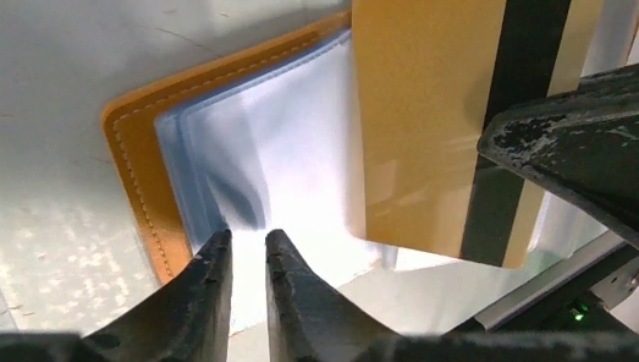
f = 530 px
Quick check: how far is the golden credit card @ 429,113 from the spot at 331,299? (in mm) 68 mm.
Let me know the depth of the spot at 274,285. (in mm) 102 mm.
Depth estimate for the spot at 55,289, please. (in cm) 13.2 cm.
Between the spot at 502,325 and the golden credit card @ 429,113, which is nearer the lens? The golden credit card @ 429,113.
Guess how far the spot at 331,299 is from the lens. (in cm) 9.5 cm.
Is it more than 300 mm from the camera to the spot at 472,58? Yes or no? No.
